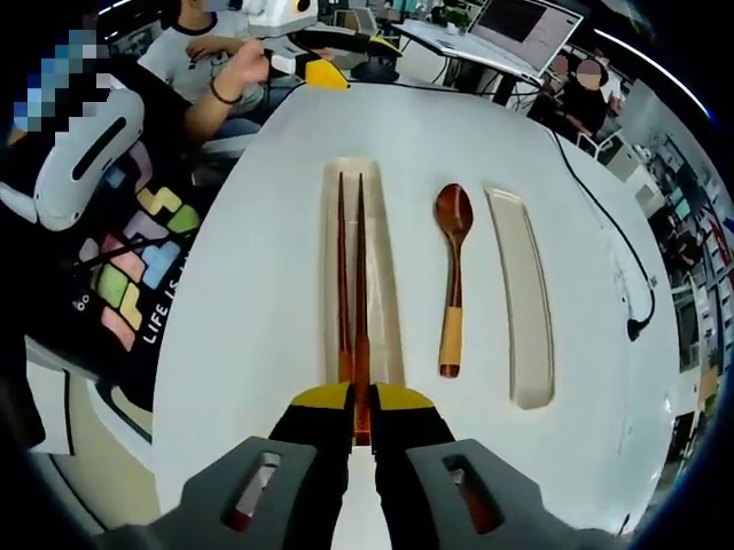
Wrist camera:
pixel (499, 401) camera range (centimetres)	15.3
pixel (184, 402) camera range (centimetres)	13.1
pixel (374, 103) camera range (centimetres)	32.1
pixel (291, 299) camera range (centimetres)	17.7
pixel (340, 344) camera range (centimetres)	16.4
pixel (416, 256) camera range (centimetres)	20.2
